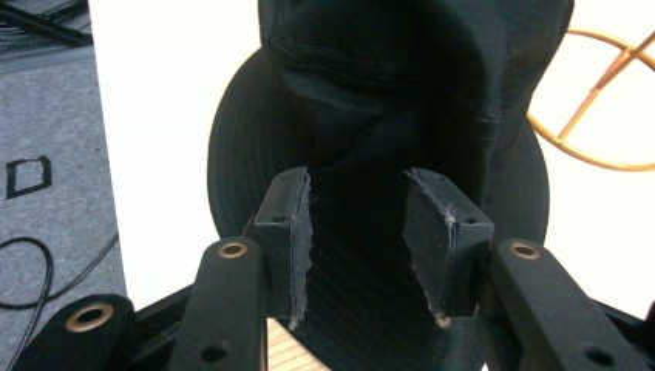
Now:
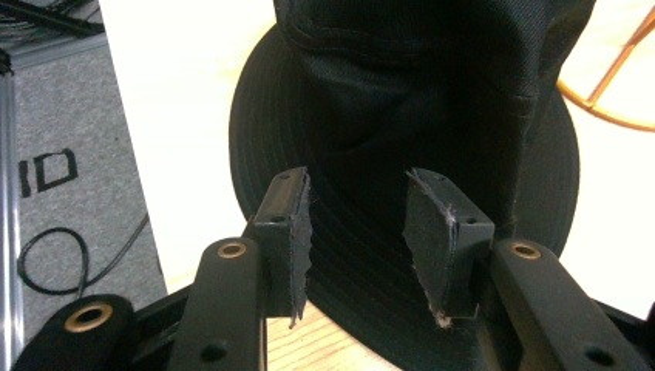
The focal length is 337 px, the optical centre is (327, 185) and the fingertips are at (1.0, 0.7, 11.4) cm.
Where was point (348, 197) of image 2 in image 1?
[323, 216]
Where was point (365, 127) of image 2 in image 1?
[340, 145]
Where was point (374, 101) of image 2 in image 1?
[351, 119]
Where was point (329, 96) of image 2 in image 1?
[308, 113]
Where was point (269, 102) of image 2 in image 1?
[251, 119]
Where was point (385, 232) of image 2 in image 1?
[356, 253]
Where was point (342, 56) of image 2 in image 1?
[321, 74]
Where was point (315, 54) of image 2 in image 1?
[295, 71]
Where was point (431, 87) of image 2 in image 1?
[405, 109]
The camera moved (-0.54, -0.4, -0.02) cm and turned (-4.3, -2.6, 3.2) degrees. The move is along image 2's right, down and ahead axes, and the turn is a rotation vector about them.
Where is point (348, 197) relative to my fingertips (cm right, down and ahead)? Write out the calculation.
In image 1: (323, 216)
Lens distortion: small
Corrected for the turn = (323, 216) rotated by (4.3, 2.6, -3.2) degrees = (339, 190)
Disparity in x = 339 - 348 = -9 px, too small to triangulate
Estimated depth ≈ 21.5 cm
Right of the camera = (x - centre x) · depth / focal length = (348 - 327) · 21.5 / 337 = 1.3 cm
Down from the camera = (y - centre y) · depth / focal length = (197 - 185) · 21.5 / 337 = 0.8 cm
From the fingertips = (right, down, depth) - fingertips = (1.3, 0.8, 21.5) - (1.0, 0.7, 11.4) = (0.3, 0.1, 10.1) cm
Would the fingertips close on that exact spot? no
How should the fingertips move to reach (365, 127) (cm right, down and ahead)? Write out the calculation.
In image 1: (340, 145)
Lens distortion: small
Corrected for the turn = (340, 145) rotated by (4.3, 2.6, -3.2) degrees = (353, 118)
Disparity in x = 353 - 365 = -12 px
Pixels from centre = 353 - 327 = 26 px
Depth = (focal length · move right - pixels from centre · move ahead) / disparity = (337 · (-0.54) - 26 · (-0.02)) / (-12) = (-181.98 - (-0.52)) / (-12) = -181.46 / (-12) = 15.1 cm
Right of the camera = (x - centre x) · depth / focal length = (365 - 327) · 15.1 / 337 = 1.7 cm
Down from the camera = (y - centre y) · depth / focal length = (127 - 185) · 15.1 / 337 = -2.6 cm
From the fingertips = (right, down, depth) - fingertips = (1.7, -2.6, 15.1) - (1.0, 0.7, 11.4) = (0.7, -3.3, 3.7) cm
Would the fingertips close on that exact spot? no
